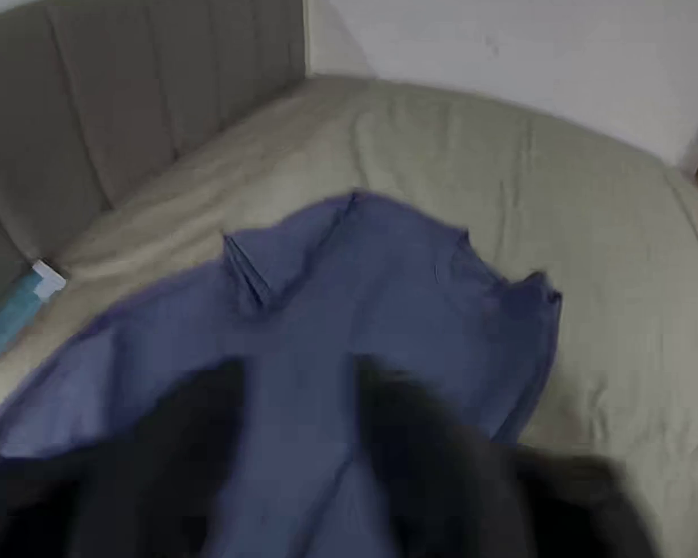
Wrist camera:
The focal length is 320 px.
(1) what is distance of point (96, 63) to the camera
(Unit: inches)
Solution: 10.4
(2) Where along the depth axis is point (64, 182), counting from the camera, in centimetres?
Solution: 29.4
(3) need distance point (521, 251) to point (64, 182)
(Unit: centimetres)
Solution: 59.7
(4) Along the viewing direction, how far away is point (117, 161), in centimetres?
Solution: 37.1
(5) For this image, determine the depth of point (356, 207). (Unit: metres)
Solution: 0.404
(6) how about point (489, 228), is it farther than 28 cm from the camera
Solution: yes
